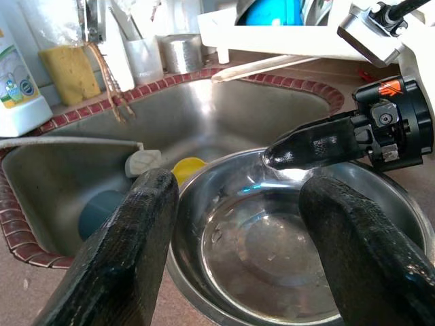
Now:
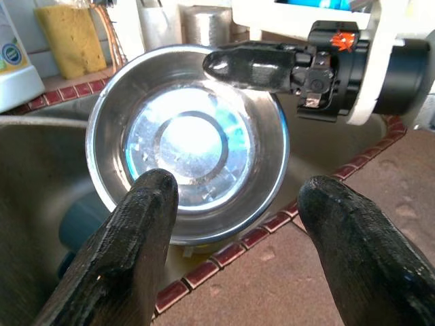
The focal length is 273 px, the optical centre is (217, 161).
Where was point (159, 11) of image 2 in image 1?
[140, 42]
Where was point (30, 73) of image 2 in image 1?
[41, 102]
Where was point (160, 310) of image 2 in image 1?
hidden
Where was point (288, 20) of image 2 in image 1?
[246, 37]
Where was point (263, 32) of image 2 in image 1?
[230, 50]
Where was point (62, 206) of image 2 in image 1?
[74, 212]
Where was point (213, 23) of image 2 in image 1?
[186, 47]
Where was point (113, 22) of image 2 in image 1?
[104, 55]
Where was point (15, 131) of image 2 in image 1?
[32, 150]
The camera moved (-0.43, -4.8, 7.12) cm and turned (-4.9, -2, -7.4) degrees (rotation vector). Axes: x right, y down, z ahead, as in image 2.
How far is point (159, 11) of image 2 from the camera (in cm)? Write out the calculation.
In image 1: (140, 42)
Lens distortion: small
Without the rotation = (140, 42) rotated by (4.9, 2, 7.4) degrees = (165, 5)
Disparity in x = 165 − 159 = 6 px, too small to triangulate
Depth by eye ≈ 41.5 cm
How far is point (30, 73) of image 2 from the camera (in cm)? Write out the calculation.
In image 1: (41, 102)
Lens distortion: small
Without the rotation = (41, 102) rotated by (4.9, 2, 7.4) degrees = (60, 57)
Disparity in x = 60 − 30 = 30 px
Pixels from centre = 60 − 217 = -157 px
Depth = (focal length × move right − pixels from centre × move ahead) ÷ disparity = (273 × (-0.43) − (-157) × 7.12) ÷ 30 = (-117.39 − (-1117.84)) ÷ 30 = 1000.45 ÷ 30 = 33.3 cm
